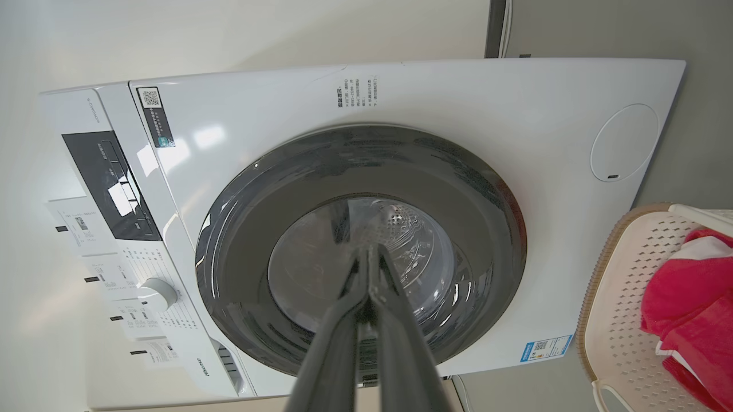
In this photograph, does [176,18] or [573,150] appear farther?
[176,18]

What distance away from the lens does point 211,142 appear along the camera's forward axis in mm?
327

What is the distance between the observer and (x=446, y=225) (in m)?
0.357

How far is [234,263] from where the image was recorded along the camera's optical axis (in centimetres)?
37.1

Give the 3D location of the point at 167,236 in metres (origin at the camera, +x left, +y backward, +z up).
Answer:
(0.274, -0.384, -0.042)

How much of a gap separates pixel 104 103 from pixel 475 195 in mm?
443

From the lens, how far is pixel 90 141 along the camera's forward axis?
0.326 m

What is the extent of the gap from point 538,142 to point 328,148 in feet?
0.855

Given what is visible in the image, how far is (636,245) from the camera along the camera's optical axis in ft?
1.105

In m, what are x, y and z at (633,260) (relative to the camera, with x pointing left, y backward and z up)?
(-0.345, -0.349, -0.070)

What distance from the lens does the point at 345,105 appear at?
315 mm

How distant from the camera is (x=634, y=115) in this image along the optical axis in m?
0.339

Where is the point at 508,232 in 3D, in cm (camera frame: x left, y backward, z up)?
(-19.1, -37.2, -3.4)

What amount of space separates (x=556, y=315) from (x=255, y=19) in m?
0.806

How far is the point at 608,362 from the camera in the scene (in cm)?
38.3

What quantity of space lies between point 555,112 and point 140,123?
49.0 cm

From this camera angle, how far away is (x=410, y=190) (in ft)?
1.070

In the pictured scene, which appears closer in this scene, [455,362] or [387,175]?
[387,175]

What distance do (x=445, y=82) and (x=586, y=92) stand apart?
174mm

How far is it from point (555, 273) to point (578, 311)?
0.128 metres

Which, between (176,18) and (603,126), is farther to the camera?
(176,18)
